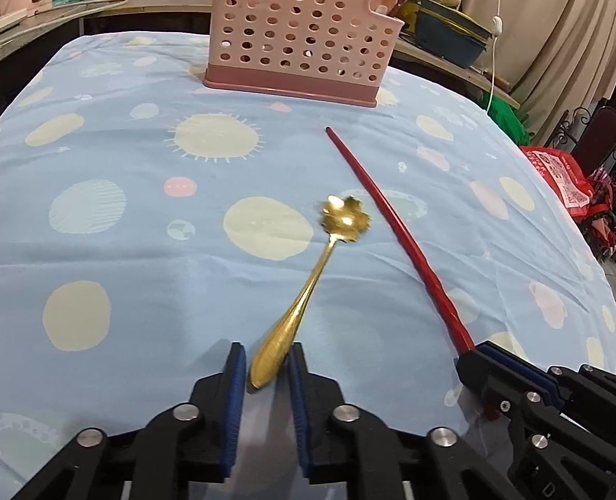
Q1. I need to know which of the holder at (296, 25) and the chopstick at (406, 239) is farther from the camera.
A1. holder

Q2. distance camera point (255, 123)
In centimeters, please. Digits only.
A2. 24.0

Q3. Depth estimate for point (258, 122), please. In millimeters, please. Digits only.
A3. 241

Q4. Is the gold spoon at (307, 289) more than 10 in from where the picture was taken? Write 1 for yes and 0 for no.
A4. 0

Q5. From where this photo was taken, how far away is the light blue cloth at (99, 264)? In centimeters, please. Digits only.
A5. 12.9

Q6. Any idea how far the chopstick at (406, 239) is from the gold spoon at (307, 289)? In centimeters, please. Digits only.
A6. 7.7

